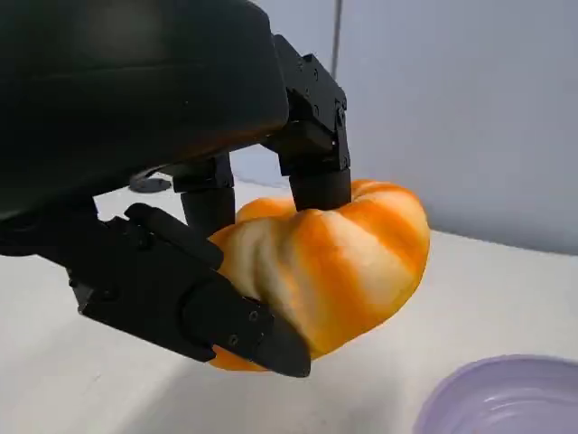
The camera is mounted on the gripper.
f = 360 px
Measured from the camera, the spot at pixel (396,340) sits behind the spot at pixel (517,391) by 5.8cm.
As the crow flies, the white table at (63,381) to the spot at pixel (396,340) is 22.8cm.
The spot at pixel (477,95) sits 37.0cm from the camera.
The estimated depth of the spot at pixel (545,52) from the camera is 33.2cm.
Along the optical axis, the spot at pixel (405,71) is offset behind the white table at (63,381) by 16.8cm.
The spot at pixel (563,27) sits 31.9cm from the camera.
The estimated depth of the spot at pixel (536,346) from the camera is 27.3cm.
